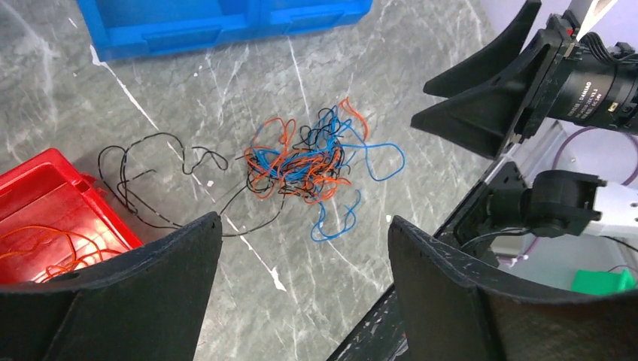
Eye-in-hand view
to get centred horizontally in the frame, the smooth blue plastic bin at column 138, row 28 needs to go right.
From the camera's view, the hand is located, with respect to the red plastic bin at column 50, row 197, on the right.
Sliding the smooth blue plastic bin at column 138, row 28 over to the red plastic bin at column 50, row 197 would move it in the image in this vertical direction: down.
